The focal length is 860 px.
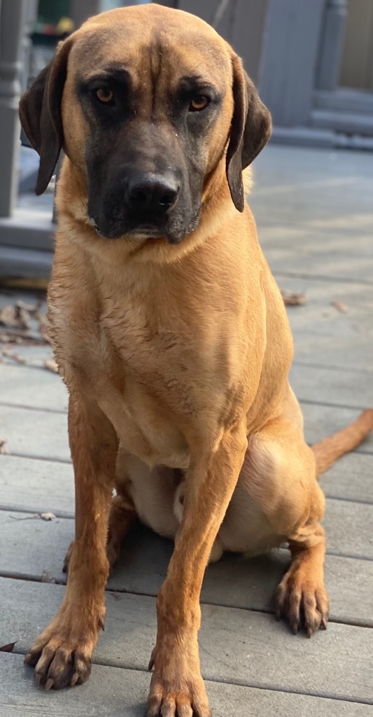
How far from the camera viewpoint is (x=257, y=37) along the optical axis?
14.7ft

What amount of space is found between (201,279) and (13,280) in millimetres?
2521

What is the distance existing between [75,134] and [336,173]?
21.5 feet

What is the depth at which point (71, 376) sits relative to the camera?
2.03m

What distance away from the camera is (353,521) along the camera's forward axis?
2.67 metres

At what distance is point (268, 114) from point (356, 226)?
4221 millimetres

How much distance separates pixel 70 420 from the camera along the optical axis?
214 cm

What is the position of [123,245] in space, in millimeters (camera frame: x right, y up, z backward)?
(-141, 253, -1932)

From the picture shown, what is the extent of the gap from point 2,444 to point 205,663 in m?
1.13

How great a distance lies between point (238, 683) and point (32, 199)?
13.8ft

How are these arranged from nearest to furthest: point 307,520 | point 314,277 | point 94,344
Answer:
point 94,344, point 307,520, point 314,277

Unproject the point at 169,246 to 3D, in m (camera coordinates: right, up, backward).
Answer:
(-0.04, 0.25, -1.93)

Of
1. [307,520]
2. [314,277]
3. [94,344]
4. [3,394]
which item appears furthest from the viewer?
[314,277]

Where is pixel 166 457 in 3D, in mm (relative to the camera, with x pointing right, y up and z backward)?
(-49, -247, -2152)

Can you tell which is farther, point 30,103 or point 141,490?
point 141,490

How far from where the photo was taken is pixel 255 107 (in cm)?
200

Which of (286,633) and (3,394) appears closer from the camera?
(286,633)

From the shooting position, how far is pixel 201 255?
1.96 meters

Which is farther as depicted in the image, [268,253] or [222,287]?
[268,253]

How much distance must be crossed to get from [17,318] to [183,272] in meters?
2.16

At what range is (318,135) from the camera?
9633mm

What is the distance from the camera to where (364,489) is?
9.32 feet

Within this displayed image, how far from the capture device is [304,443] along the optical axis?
8.05ft
